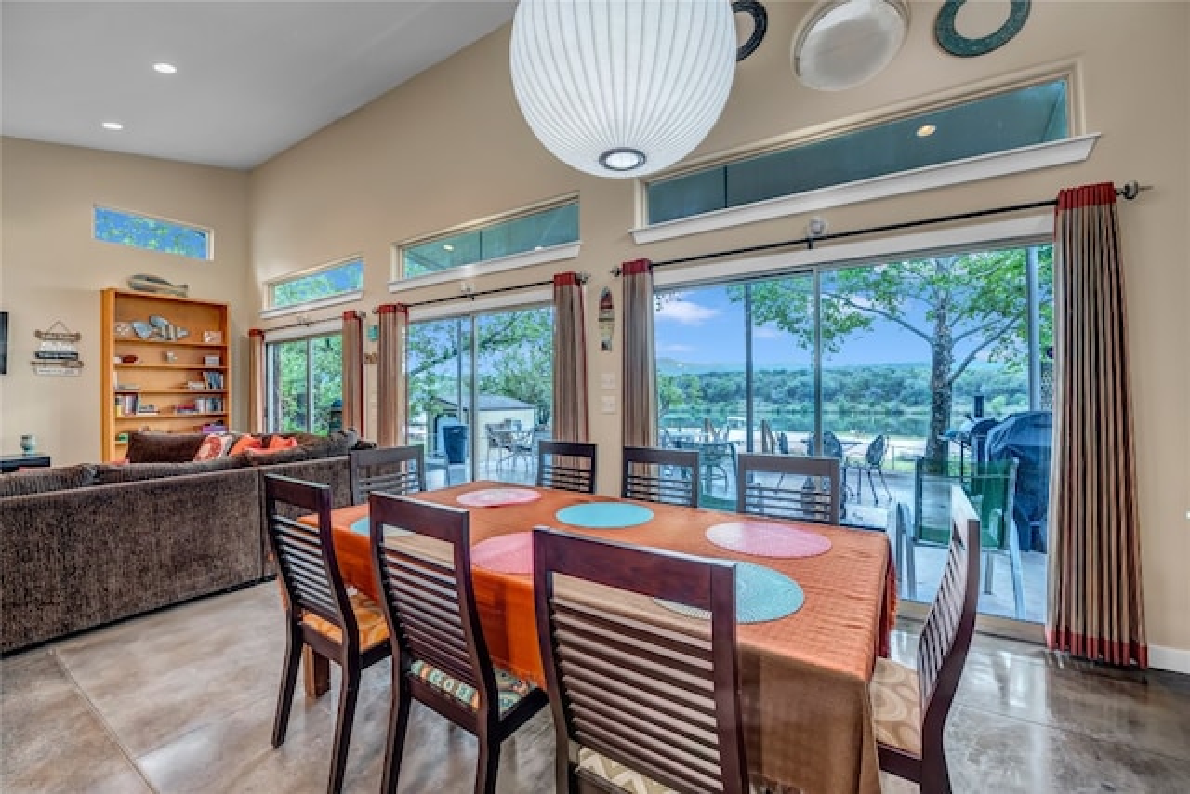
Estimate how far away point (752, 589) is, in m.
1.341
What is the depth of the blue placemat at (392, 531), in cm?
197.8
